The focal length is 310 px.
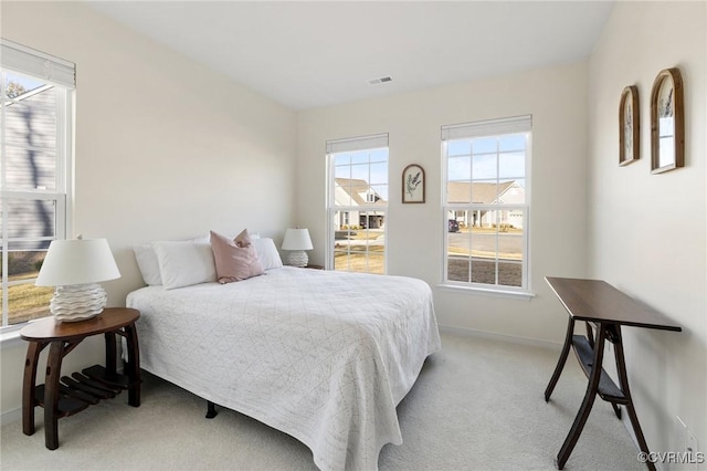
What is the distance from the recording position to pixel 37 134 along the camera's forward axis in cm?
214

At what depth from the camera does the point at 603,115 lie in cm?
253

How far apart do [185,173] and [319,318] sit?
2156mm

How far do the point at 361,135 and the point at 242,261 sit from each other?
222 cm

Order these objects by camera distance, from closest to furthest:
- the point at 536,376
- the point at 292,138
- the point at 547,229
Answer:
the point at 536,376
the point at 547,229
the point at 292,138

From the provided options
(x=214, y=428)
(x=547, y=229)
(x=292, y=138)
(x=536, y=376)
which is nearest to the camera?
(x=214, y=428)

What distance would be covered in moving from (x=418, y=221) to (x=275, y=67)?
7.36 feet

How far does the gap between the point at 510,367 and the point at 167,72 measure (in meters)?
3.96

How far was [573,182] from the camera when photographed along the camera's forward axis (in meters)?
3.04

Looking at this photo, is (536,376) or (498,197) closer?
(536,376)

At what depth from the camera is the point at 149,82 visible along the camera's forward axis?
2678 mm

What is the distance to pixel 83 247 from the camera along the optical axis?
73.4 inches

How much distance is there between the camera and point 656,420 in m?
1.58

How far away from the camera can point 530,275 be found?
10.6 feet

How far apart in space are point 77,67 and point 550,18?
136 inches

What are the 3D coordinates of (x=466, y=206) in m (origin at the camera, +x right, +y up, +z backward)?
(1.28, 0.33, -3.55)

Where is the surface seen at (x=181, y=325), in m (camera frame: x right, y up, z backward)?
(-1.13, -0.59, -2.08)

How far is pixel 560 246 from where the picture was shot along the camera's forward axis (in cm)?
310

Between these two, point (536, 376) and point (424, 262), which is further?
point (424, 262)

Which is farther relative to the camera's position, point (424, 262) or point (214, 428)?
point (424, 262)

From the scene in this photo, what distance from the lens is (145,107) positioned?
2645mm

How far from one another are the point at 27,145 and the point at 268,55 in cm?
195

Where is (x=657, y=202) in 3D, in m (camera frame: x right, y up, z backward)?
(1.56, 0.17, -1.62)
